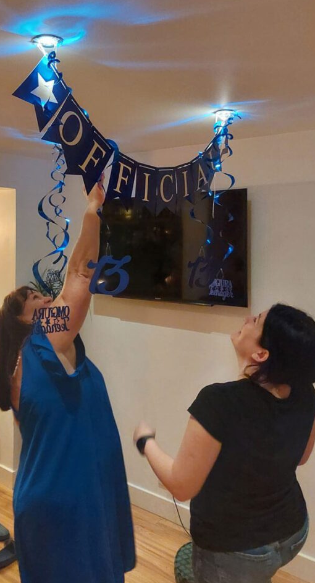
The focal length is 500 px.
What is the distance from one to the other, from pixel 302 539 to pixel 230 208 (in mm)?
1212

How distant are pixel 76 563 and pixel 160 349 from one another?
0.93 m

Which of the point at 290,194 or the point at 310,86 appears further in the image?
the point at 290,194

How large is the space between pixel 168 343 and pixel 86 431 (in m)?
0.76

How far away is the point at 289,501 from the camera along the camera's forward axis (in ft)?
4.76

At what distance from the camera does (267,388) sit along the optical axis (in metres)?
1.38

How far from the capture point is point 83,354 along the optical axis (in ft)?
4.97

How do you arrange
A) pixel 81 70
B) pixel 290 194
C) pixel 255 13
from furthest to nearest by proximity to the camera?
pixel 290 194 > pixel 81 70 > pixel 255 13

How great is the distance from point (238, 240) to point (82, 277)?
0.82 m

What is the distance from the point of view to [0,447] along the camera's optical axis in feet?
6.86

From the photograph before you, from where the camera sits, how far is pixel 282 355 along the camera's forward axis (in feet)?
4.48

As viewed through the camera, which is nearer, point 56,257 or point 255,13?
point 255,13

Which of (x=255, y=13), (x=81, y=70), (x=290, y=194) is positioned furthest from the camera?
(x=290, y=194)

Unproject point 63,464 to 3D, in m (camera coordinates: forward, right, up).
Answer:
(1.42, -0.27, -0.49)

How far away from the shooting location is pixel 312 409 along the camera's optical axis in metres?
1.46

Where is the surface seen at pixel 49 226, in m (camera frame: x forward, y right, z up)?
(1.52, -0.33, 0.20)

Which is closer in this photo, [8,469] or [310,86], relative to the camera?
[310,86]

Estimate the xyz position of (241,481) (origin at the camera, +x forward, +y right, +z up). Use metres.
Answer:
(1.36, 0.23, -0.52)

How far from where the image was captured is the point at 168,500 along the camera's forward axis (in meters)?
2.26

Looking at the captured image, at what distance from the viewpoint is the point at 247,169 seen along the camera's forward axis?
7.03 feet

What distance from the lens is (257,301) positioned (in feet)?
7.26

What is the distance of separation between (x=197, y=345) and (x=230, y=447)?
852 millimetres

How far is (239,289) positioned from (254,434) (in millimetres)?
841
